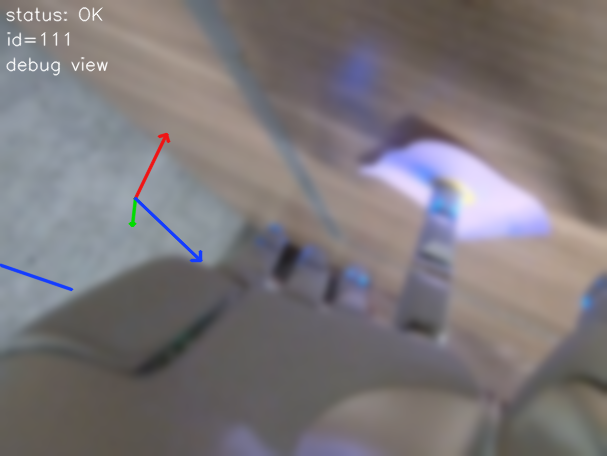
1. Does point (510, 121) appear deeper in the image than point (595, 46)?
yes
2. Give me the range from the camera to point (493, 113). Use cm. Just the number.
8.4
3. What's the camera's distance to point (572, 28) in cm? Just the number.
5.7
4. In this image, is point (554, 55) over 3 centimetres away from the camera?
yes
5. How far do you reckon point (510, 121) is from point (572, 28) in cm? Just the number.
2.8
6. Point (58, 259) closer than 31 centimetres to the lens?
no
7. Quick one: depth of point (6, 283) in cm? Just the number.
42.8
